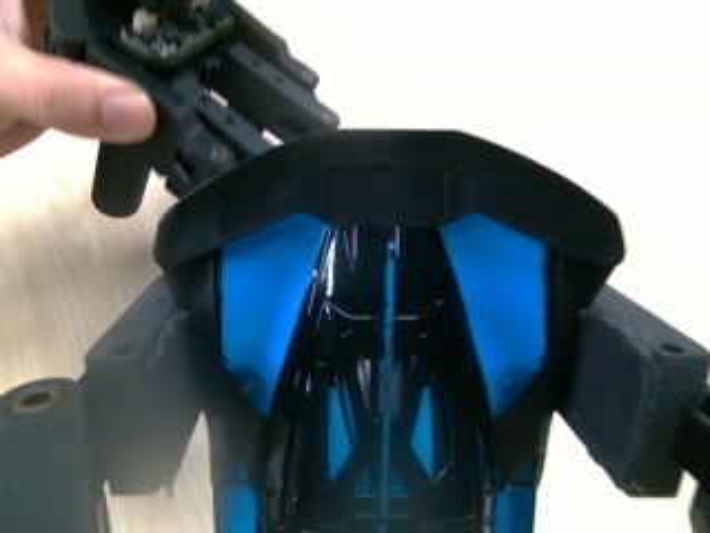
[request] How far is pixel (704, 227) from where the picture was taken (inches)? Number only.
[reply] 8.6
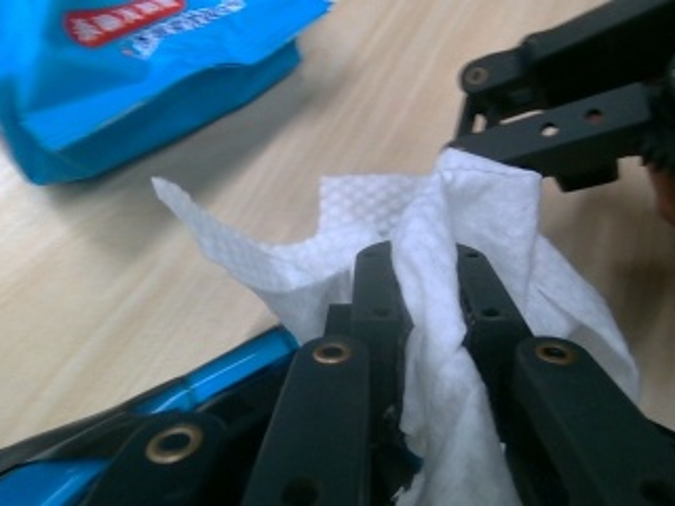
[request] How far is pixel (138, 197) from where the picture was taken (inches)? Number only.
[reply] 6.5
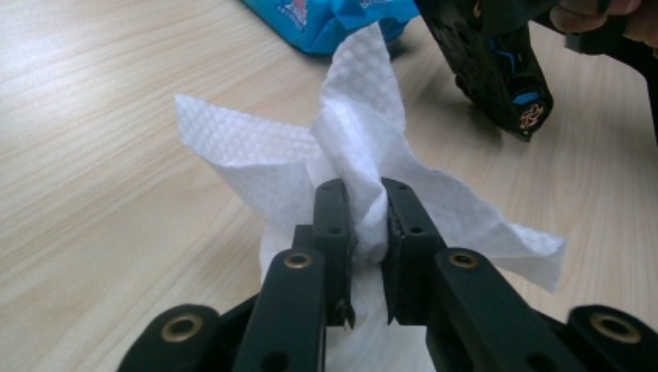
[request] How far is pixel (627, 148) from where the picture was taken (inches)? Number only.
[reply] 11.1
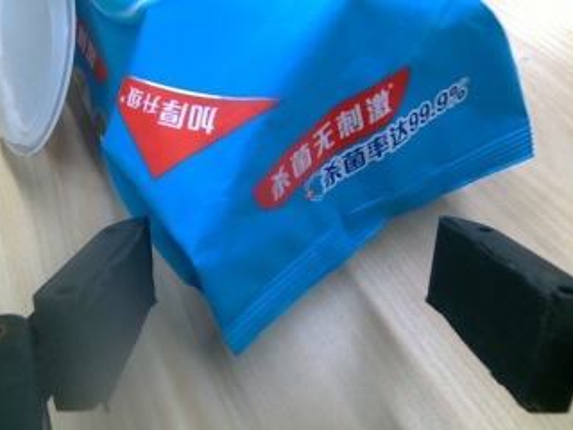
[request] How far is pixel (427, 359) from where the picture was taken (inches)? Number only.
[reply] 4.8
